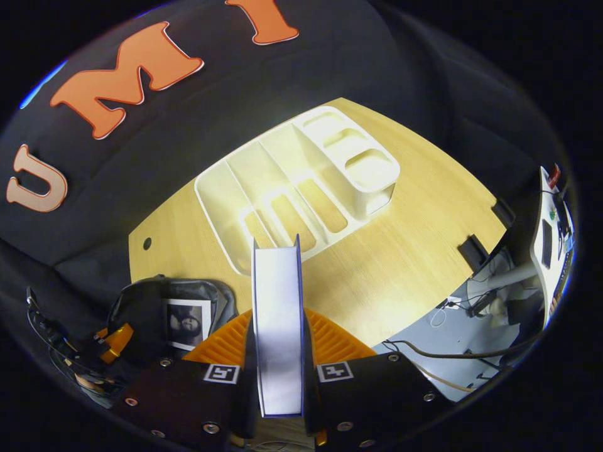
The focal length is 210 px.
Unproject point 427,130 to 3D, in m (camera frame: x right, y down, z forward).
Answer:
(0.775, -0.636, 0.899)

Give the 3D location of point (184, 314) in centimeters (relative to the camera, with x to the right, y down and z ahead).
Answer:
(-29.0, 25.6, 40.1)

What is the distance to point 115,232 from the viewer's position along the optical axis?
1.920 ft

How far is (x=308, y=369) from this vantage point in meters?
0.068

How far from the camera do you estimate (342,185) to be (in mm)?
366

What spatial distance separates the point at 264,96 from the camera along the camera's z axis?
499mm

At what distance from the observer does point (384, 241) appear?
1.323 ft

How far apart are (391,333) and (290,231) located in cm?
34.2

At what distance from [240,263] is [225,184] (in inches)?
7.96

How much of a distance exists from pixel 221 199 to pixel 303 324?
0.399 meters

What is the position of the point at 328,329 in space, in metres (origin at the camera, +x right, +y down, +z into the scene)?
(0.019, 0.073, 0.111)

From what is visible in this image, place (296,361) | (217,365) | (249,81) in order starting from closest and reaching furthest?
(217,365) < (296,361) < (249,81)

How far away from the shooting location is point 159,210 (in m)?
0.652

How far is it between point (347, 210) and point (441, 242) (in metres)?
0.236

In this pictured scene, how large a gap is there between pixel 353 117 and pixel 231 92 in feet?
1.319

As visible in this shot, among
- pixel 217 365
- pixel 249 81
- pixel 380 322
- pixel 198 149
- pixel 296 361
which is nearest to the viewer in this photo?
pixel 217 365

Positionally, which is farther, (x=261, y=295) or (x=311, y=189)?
(x=311, y=189)

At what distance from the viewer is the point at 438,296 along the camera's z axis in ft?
1.057

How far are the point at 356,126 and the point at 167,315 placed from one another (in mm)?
678

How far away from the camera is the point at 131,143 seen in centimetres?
37.1

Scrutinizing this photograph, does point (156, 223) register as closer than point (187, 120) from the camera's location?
No

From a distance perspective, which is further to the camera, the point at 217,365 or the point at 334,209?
the point at 334,209

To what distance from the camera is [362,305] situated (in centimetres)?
36.0
